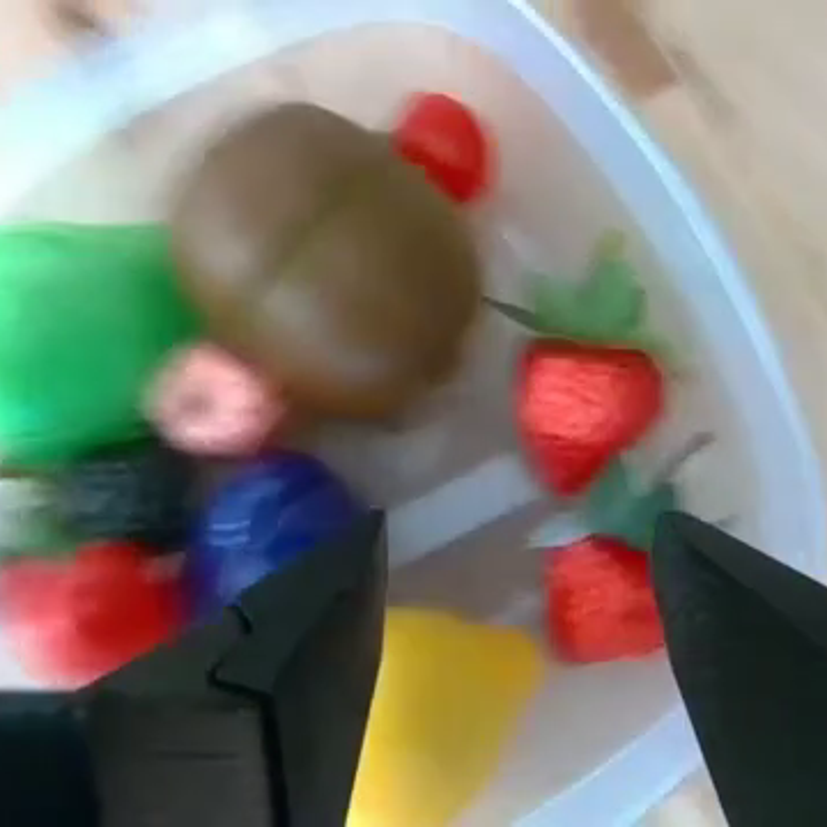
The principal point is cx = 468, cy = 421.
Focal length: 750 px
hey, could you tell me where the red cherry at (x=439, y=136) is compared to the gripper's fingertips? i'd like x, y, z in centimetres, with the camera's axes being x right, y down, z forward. [-1.6, -7.8, 4.5]
